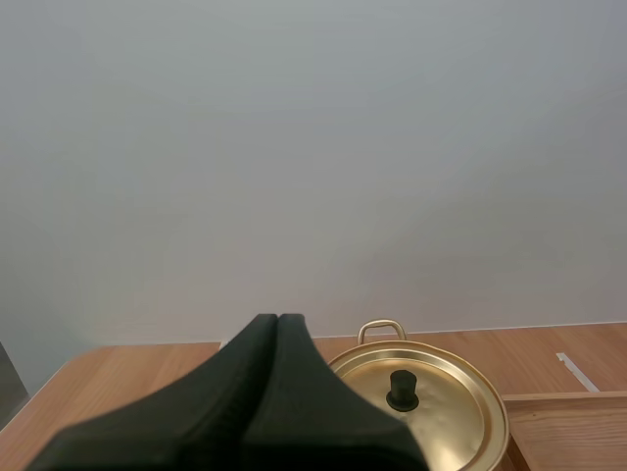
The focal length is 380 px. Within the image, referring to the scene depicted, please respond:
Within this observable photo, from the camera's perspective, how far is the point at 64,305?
1.702 ft

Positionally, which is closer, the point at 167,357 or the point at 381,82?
the point at 381,82

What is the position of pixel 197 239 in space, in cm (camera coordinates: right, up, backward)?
(-15.7, -0.7, -48.5)

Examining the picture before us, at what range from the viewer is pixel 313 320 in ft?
1.76

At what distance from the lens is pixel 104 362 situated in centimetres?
51.0

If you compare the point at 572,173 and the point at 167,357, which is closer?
the point at 572,173

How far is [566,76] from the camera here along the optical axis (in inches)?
16.10

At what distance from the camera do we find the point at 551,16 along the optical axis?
1.267 feet

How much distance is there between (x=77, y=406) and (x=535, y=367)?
1.805ft

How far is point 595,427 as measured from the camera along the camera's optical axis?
0.37 m

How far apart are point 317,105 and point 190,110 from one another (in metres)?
0.14

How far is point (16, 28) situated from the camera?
391mm

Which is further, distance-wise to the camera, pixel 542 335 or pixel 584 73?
pixel 542 335

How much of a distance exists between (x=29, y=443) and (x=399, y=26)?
57.7 cm

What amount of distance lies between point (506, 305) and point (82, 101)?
0.59m

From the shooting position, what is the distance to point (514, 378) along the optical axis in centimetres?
45.4

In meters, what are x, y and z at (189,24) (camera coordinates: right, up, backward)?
(-0.135, 0.217, -0.390)
